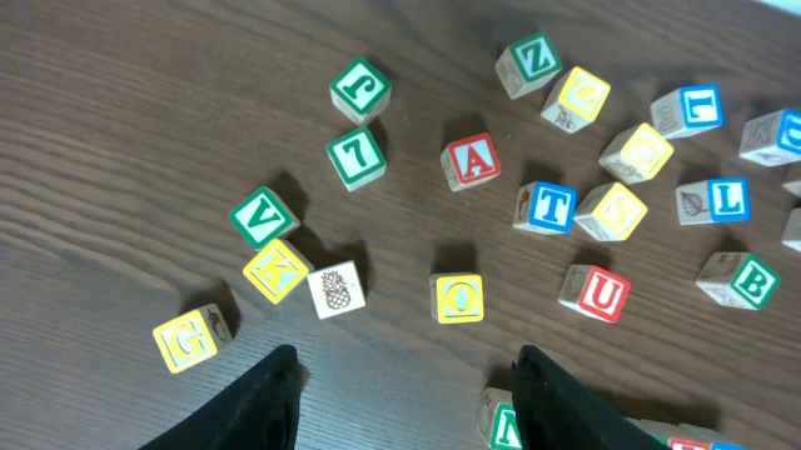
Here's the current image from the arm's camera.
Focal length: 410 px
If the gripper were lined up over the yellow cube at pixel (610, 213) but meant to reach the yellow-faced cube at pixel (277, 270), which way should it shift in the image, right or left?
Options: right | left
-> left
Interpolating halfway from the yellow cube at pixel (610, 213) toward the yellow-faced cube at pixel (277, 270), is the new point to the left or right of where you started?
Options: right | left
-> left
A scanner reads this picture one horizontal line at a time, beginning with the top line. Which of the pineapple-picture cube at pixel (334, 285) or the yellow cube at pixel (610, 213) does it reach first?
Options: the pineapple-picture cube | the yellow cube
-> the yellow cube
